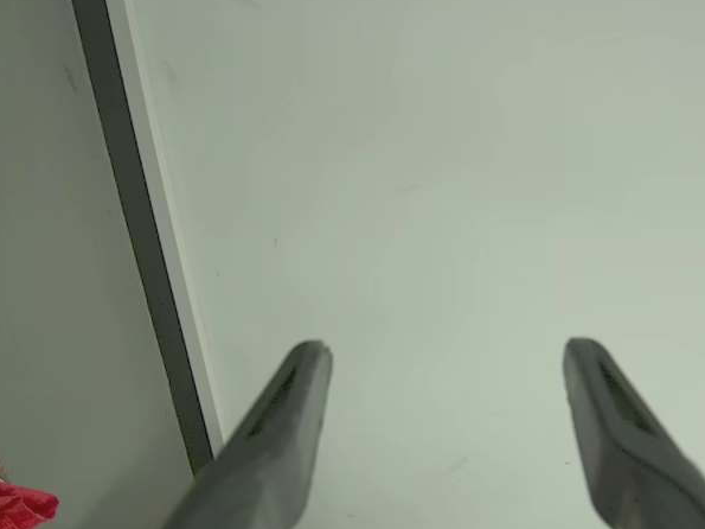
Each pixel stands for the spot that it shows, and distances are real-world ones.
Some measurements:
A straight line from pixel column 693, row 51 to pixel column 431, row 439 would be 596mm long.
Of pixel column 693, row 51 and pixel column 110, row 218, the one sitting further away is pixel column 110, row 218.
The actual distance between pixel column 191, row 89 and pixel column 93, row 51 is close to 117mm.
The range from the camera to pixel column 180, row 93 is 714mm.
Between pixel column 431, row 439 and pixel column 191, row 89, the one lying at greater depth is pixel column 431, row 439.
